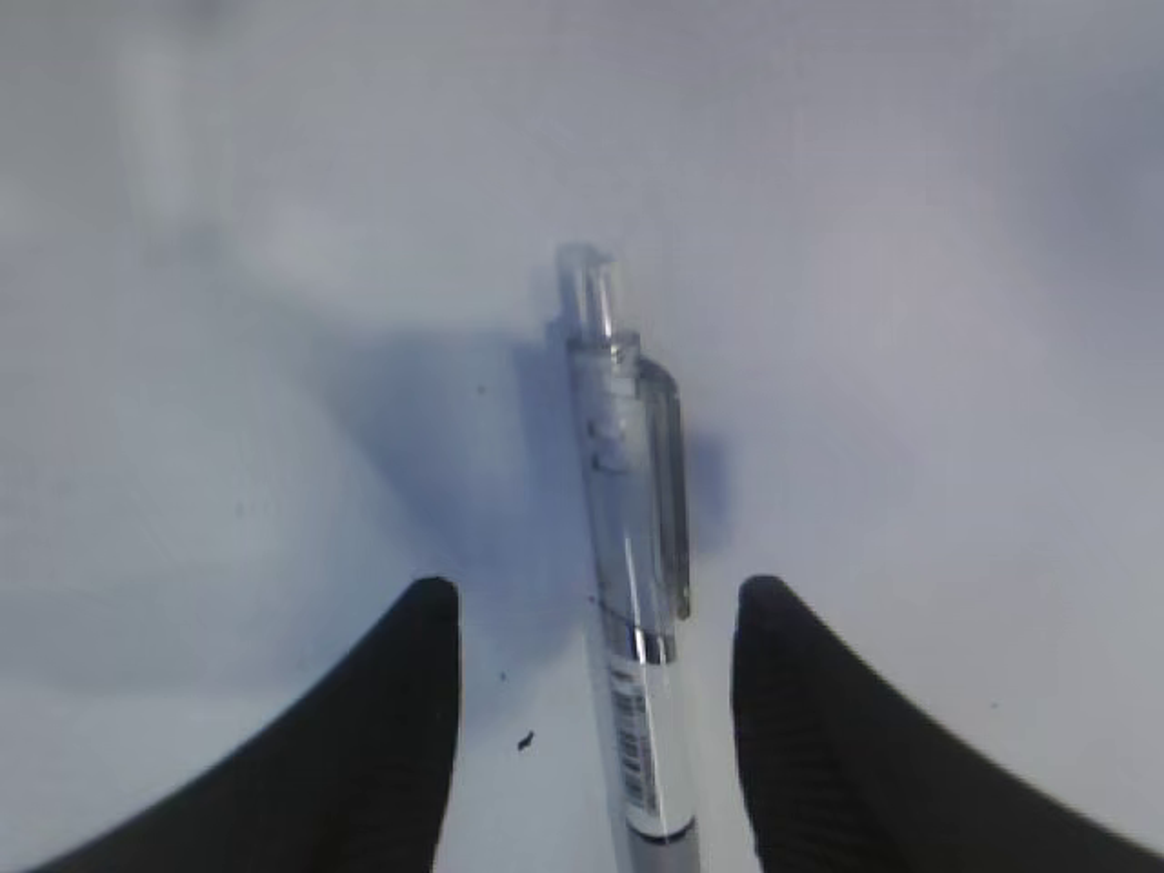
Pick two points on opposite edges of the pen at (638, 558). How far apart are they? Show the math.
Actual size ≈ 1.4 cm
Endpoints: (596, 563), (686, 553)
Apparent size = √((686 − 596)² + (563 − 553)²) = 91 px
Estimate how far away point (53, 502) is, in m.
0.13
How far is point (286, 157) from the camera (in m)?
0.12
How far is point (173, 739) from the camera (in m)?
0.14
